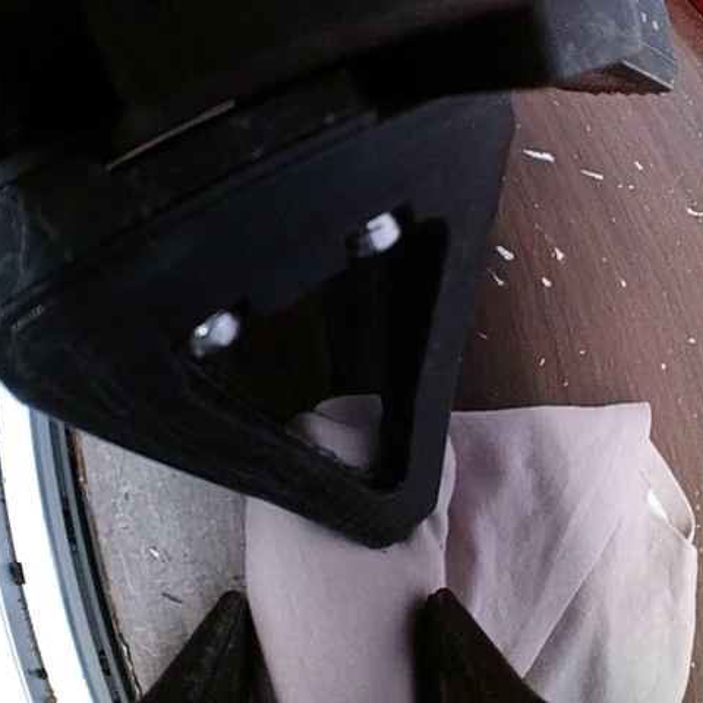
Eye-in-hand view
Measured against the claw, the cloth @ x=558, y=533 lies right.
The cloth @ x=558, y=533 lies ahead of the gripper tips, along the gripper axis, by 20 millimeters.
